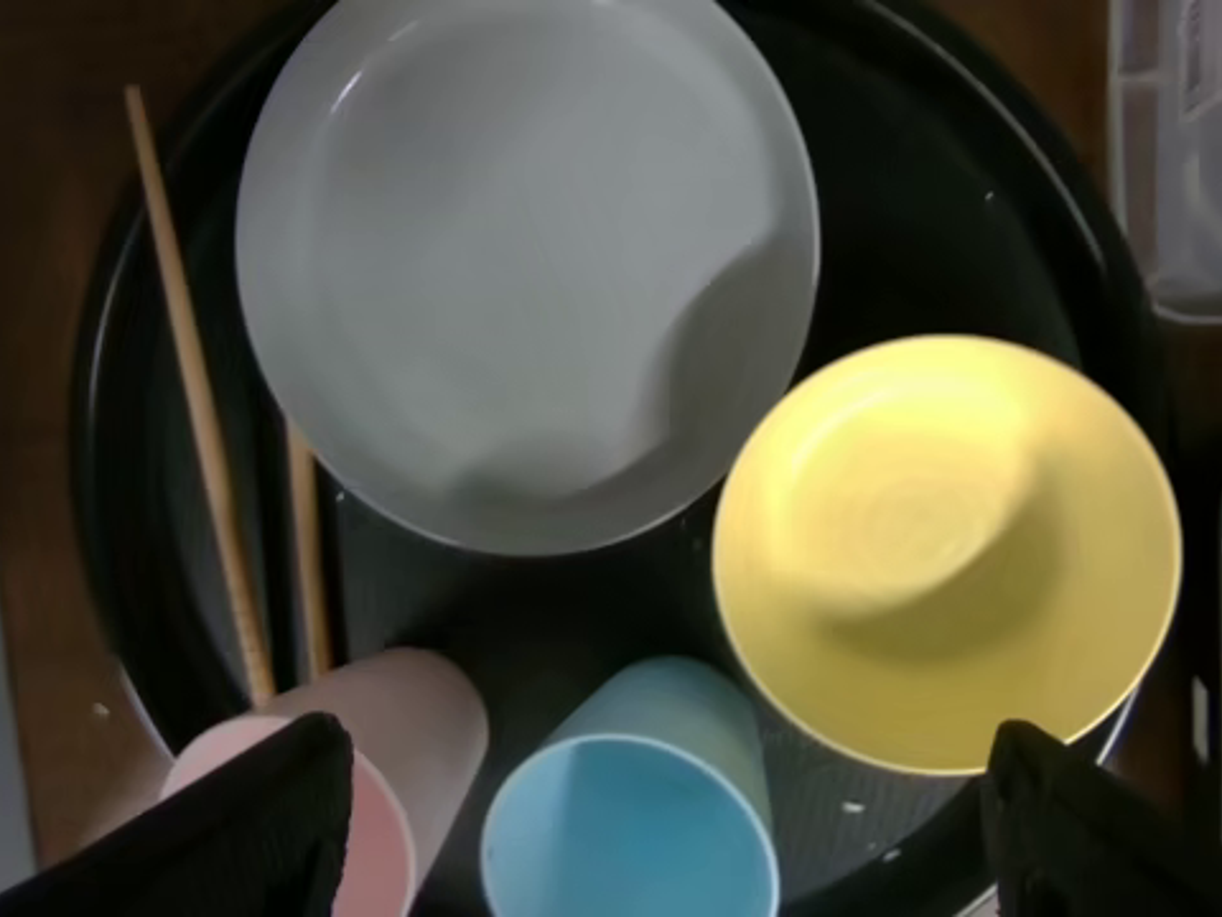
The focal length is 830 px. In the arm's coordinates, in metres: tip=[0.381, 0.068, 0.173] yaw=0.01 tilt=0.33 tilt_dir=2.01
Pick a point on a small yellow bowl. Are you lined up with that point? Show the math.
Small yellow bowl: pixel (950, 518)
Going straight down, the gripper lands at: (737, 520)
Offset right in the image ≈ 0.065 m
Offset up in the image ≈ -0.006 m
Image right, in the arm's axes = (cos(yaw), sin(yaw)) = (cos(0.01), sin(0.01)) = (1.000, 0.010)
Image up, in the arm's axes = (-sin(yaw), cos(yaw)) = (-0.010, 1.000)
Move = offset right × image right + offset up × image up = 0.065 × (1.000, 0.010) + (-0.006) × (-0.010, 1.000) = (0.065, -0.005) m
Goal = tip + move = (0.381, 0.068) + (0.065, -0.005) = (0.446, 0.063) m
Distance to move = √(0.065² + (-0.005)²) = 0.065 m
Lined up (within 0.02 m)? 0.065 ≥ 0.02, so no
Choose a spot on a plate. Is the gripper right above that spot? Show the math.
Plate: pixel (525, 243)
Going straight down, the gripper lands at: (737, 520)
Offset right in the image ≈ -0.073 m
Offset up in the image ≈ 0.082 m
Image right, in the arm's axes = (cos(yaw), sin(yaw)) = (cos(0.01), sin(0.01)) = (1.000, 0.010)
Image up, in the arm's axes = (-sin(yaw), cos(yaw)) = (-0.010, 1.000)
Move = offset right × image right + offset up × image up = -0.073 × (1.000, 0.010) + 0.082 × (-0.010, 1.000) = (-0.074, 0.081) m
Goal = tip + move = (0.381, 0.068) + (-0.074, 0.081) = (0.307, 0.149) m
Distance to move = √((-0.074)² + 0.081²) = 0.110 m
Lined up (within 0.02 m)? 0.110 ≥ 0.02, so no
